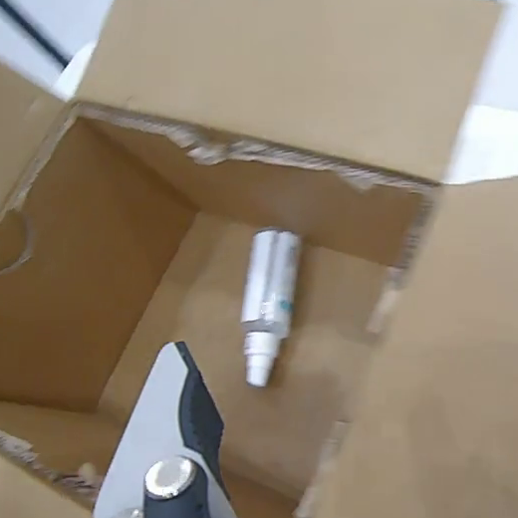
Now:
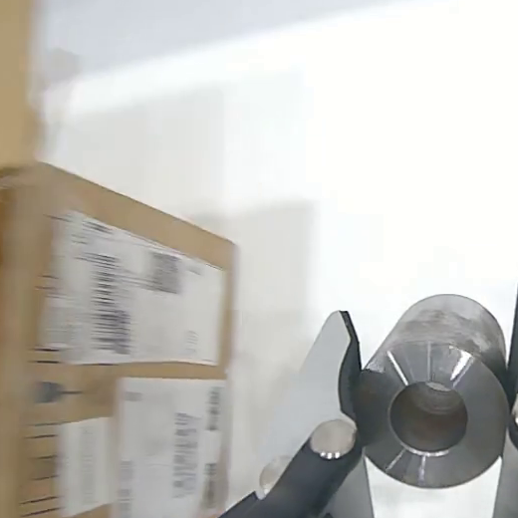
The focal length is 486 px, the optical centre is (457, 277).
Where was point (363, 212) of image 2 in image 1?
out of view
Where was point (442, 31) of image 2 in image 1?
out of view
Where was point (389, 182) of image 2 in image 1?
out of view
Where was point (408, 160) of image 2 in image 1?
out of view
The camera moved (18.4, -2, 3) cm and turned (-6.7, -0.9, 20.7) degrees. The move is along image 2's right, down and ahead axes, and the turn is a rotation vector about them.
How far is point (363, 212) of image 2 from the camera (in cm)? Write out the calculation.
Match in image 1: out of view, so can't triangulate
Estimated depth ≈ 36.3 cm
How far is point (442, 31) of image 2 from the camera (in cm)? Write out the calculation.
Match in image 1: out of view, so can't triangulate
Estimated depth ≈ 37.1 cm
